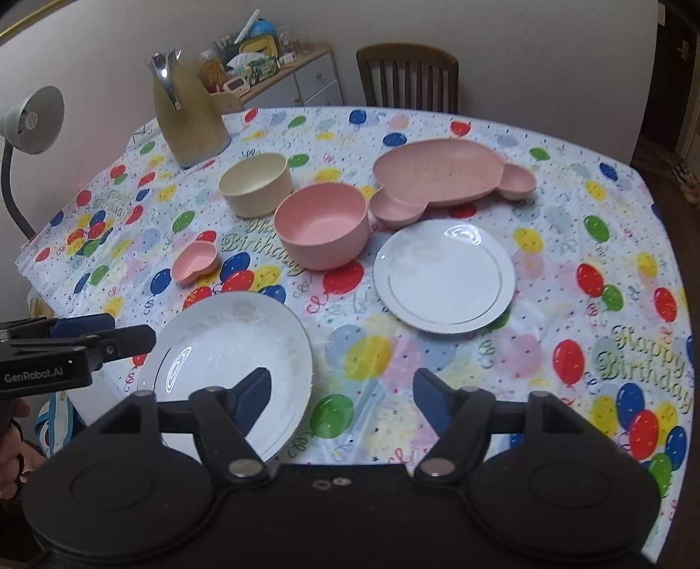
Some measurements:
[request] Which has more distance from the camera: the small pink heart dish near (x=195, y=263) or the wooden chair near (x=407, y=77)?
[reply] The wooden chair
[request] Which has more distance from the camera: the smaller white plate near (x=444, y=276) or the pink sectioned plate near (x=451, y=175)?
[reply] The pink sectioned plate
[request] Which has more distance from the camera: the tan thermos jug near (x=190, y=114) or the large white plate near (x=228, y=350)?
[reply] The tan thermos jug
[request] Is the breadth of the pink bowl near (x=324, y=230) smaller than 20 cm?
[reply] Yes
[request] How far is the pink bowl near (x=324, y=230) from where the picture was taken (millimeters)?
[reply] About 417 mm
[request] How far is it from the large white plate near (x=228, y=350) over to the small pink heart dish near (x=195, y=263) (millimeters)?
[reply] About 169 mm
